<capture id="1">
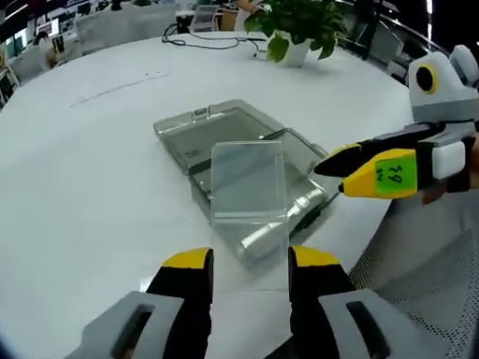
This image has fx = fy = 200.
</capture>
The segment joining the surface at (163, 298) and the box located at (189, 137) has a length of 23.1cm.
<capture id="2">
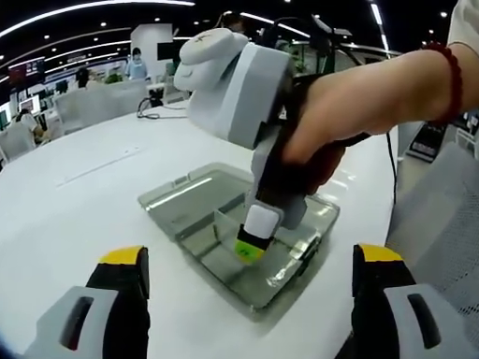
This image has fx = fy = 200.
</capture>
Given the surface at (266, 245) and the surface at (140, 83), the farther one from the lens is the surface at (140, 83).
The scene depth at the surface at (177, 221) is 23.6cm.
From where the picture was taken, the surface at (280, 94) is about 10.3cm away.
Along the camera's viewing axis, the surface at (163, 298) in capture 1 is 6.0cm out.
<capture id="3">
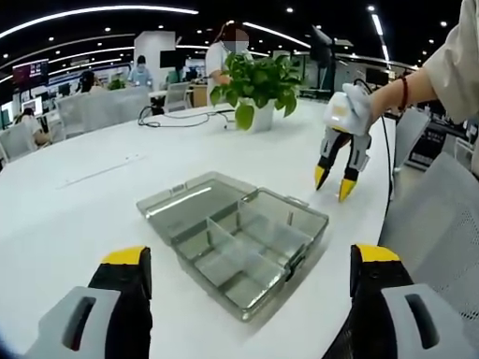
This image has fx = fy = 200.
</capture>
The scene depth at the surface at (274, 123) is 87.6cm.
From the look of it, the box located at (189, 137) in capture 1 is 26.3cm from the camera.
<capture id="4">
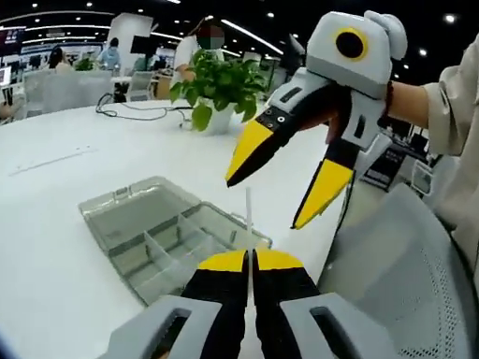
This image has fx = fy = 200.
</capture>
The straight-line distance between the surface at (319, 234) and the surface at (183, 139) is 49.4cm.
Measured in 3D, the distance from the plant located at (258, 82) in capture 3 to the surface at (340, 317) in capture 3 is 67.0cm.
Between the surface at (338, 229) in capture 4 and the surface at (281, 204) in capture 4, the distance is 13.1cm.
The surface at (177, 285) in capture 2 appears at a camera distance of 18.7cm.
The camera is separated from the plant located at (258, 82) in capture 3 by 61.6cm.
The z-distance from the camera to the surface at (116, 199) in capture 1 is 21.2cm.
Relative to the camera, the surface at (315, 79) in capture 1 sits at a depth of 57.4cm.
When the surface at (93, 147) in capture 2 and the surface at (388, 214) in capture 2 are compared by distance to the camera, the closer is the surface at (388, 214) in capture 2.
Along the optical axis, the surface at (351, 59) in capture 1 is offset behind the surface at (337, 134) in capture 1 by 77.6cm.
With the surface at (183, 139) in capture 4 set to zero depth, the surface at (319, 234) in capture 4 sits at -28.5cm.
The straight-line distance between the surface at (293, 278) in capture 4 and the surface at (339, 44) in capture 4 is 15.9cm.
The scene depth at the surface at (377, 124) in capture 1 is 44.2cm.
